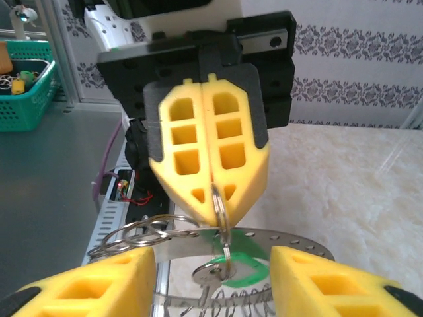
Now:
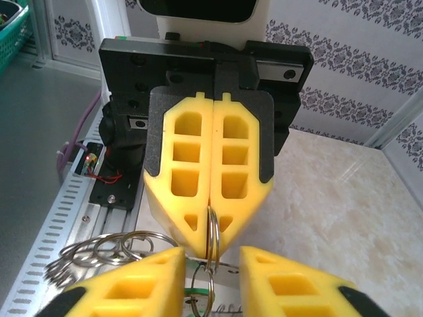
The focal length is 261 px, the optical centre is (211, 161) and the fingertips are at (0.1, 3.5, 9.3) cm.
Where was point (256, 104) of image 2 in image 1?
[240, 76]
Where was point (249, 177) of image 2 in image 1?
[245, 146]
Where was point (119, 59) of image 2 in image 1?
[115, 68]
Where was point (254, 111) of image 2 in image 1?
[240, 83]
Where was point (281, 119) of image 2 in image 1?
[280, 89]
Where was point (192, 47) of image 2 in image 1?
[174, 40]
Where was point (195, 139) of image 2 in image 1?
[190, 122]
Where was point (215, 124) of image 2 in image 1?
[206, 104]
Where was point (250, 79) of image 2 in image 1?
[231, 55]
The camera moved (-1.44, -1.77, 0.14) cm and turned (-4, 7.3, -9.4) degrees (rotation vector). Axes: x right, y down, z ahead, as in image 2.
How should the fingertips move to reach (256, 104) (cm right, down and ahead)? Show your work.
In image 1: (240, 76)
Lens distortion: small
Without the rotation = (240, 76) rotated by (4, -7.3, 9.4) degrees = (222, 60)
Disparity in y = 60 - 104 = -44 px
Pixels from centre = 60 - 161 = -101 px
Depth = (focal length * move down - pixels from centre * move ahead) / disparity = (261 * (-1.77) - (-101) * 0.14) / (-44) = (-461.97 - (-14.14)) / (-44) = -447.83 / (-44) = 10.2 cm
Right of the camera = (x - centre x) * depth / focal length = (256 - 211) * 10.2 / 261 = 1.8 cm
Down from the camera = (y - centre y) * depth / focal length = (104 - 161) * 10.2 / 261 = -2.2 cm
From the fingertips = (right, down, depth) - fingertips = (1.8, -2.2, 10.2) - (0.1, 3.5, 9.3) = (1.7, -5.7, 0.9) cm
Between the fingers? no
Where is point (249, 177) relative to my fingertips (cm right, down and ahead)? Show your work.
In image 1: (245, 146)
Lens distortion: small
Without the rotation = (245, 146) rotated by (4, -7.3, 9.4) degrees = (215, 131)
Disparity in y = 131 - 177 = -46 px
Pixels from centre = 131 - 161 = -30 px
Depth = (focal length * move down - pixels from centre * move ahead) / disparity = (261 * (-1.77) - (-30) * 0.14) / (-46) = (-461.97 - (-4.2)) / (-46) = -457.77 / (-46) = 10.0 cm
Right of the camera = (x - centre x) * depth / focal length = (249 - 211) * 10.0 / 261 = 1.5 cm
Down from the camera = (y - centre y) * depth / focal length = (177 - 161) * 10.0 / 261 = 0.6 cm
From the fingertips = (right, down, depth) - fingertips = (1.5, 0.6, 10.0) - (0.1, 3.5, 9.3) = (1.4, -2.9, 0.7) cm
Between the fingers? no
